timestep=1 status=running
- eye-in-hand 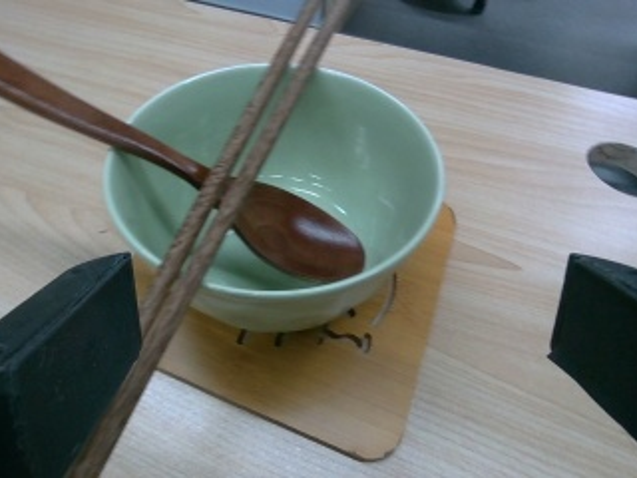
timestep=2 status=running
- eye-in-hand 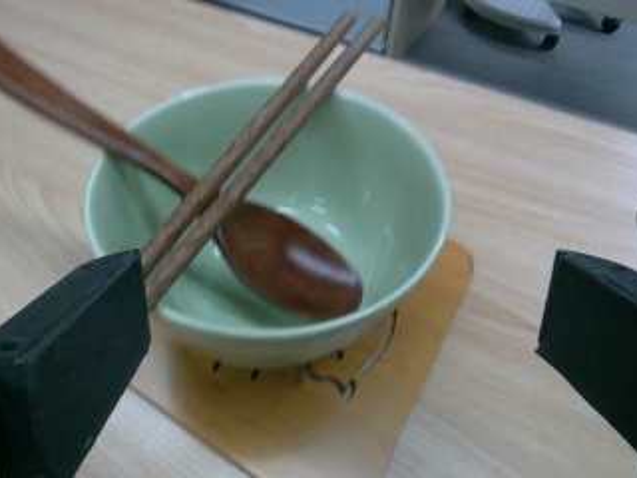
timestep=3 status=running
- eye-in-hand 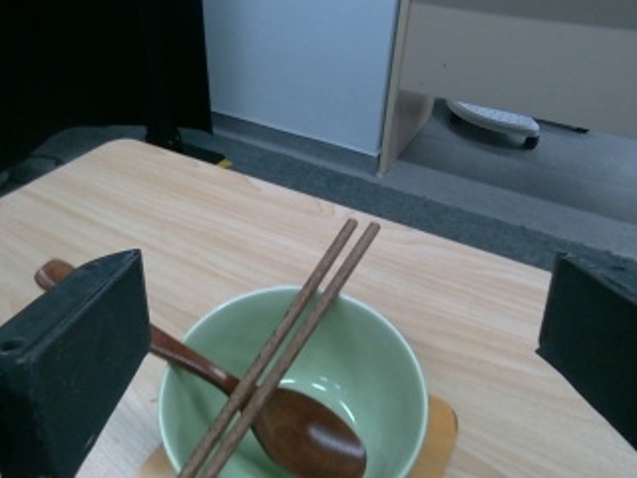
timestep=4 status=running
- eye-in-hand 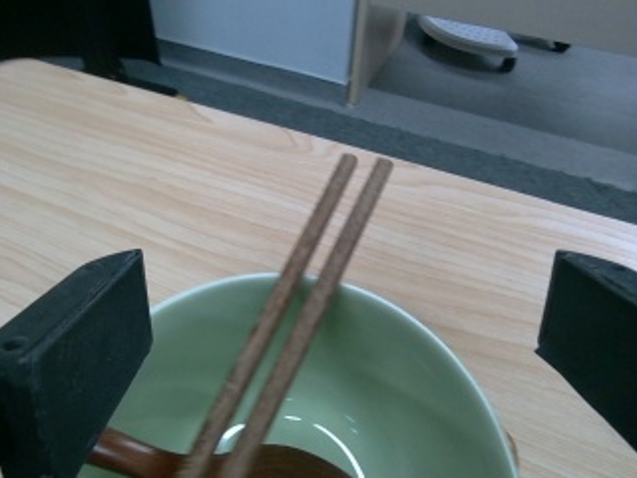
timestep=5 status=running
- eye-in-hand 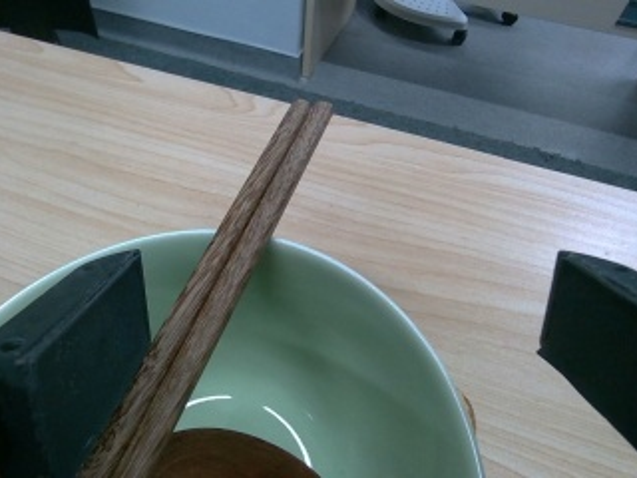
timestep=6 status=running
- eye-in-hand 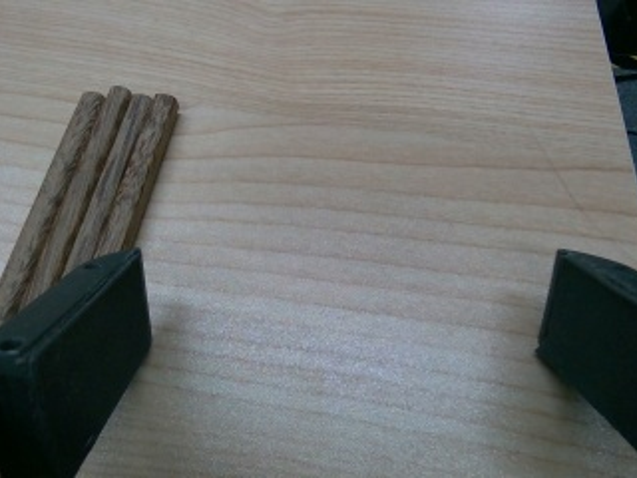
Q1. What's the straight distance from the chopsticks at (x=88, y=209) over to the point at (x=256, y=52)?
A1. 2.9 inches

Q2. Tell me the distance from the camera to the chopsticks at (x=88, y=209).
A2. 4.2 inches

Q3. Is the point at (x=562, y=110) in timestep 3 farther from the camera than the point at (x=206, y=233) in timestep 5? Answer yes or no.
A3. yes

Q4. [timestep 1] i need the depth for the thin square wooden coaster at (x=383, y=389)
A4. 6.8 inches

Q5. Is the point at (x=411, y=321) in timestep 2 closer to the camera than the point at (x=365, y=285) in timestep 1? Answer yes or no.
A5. no

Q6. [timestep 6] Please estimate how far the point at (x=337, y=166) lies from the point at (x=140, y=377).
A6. 2.9 inches

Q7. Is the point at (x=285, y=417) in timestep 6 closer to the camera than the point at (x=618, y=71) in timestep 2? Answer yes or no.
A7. yes

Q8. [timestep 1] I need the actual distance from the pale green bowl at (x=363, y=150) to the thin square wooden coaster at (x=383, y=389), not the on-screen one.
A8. 4.1 inches

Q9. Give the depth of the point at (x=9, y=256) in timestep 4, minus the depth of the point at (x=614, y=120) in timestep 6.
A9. 3.9 inches

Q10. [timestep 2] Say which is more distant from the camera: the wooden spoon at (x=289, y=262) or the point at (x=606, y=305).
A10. the wooden spoon at (x=289, y=262)

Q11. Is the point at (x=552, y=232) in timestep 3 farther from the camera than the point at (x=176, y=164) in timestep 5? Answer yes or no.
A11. yes

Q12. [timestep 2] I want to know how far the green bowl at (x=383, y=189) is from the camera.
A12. 7.2 inches

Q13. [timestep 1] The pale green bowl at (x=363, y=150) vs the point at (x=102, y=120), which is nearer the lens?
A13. the point at (x=102, y=120)

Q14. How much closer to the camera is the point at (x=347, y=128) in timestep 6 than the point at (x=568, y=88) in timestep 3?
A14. 42.0 inches

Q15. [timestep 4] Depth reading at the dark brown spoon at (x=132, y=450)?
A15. 4.0 inches

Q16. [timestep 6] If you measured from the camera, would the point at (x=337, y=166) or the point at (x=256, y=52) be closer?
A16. the point at (x=337, y=166)

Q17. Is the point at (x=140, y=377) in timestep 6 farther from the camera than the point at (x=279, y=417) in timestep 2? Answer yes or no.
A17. no

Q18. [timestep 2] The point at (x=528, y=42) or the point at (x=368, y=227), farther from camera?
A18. the point at (x=528, y=42)

